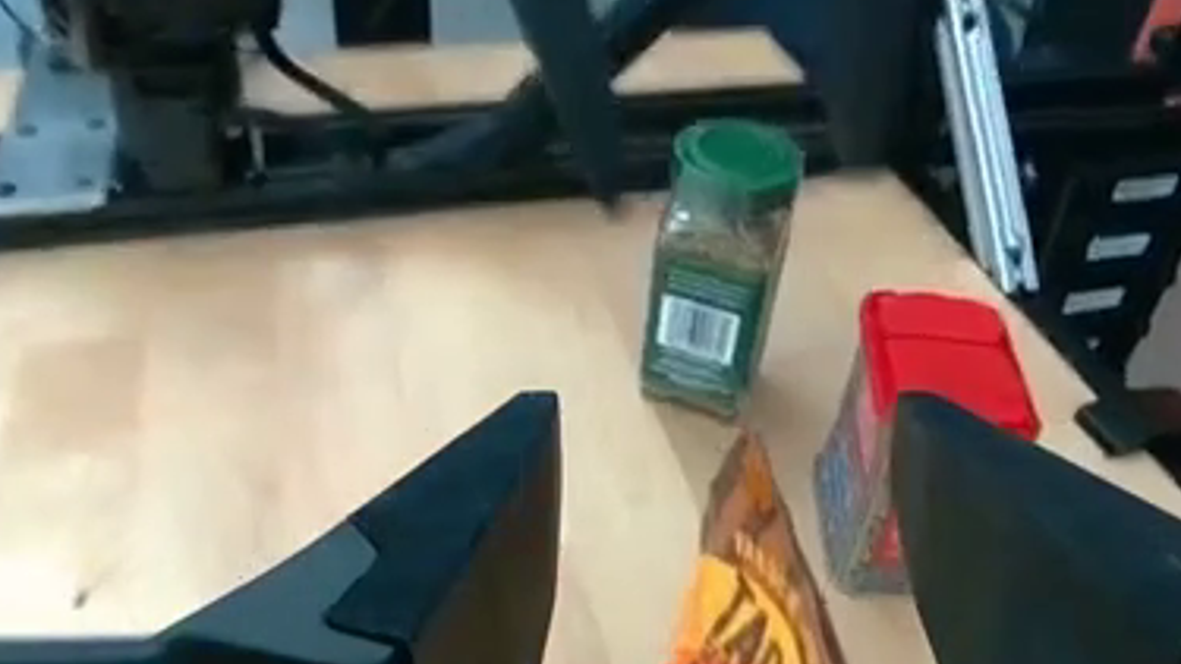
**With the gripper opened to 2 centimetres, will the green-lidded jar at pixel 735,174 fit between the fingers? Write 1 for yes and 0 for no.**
0

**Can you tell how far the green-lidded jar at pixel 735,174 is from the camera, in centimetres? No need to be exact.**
34 centimetres

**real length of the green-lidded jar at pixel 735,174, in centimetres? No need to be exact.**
11 centimetres

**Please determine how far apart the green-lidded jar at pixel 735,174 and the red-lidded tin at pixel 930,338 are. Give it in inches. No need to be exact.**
3 inches

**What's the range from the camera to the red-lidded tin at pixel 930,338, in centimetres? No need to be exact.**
32 centimetres

